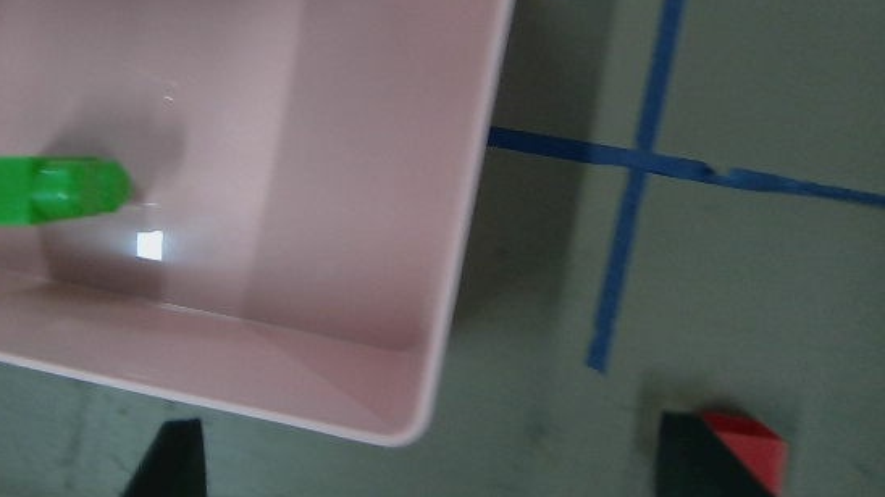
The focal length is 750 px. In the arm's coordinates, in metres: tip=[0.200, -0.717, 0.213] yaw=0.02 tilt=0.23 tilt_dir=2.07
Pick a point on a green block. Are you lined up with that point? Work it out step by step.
Green block: pixel (0, 191)
Where the gripper would land: (439, 351)
Gap right in the image ≈ -0.192 m
Gap up in the image ≈ 0.065 m
Image right, in the arm's axes = (cos(yaw), sin(yaw)) = (cos(0.02), sin(0.02)) = (1.000, 0.020)
Image up, in the arm's axes = (-sin(yaw), cos(yaw)) = (-0.020, 1.000)
Move = gap right * image right + gap up * image up = -0.192 * (1.000, 0.020) + 0.065 * (-0.020, 1.000) = (-0.193, 0.061) m
Target = tip + move = (0.200, -0.717) + (-0.193, 0.061) = (0.007, -0.656) m
Distance to move = sqrt((-0.193)^2 + 0.061^2) = 0.202 m
Lined up (within 0.02 m)? 0.202 >= 0.02, so no
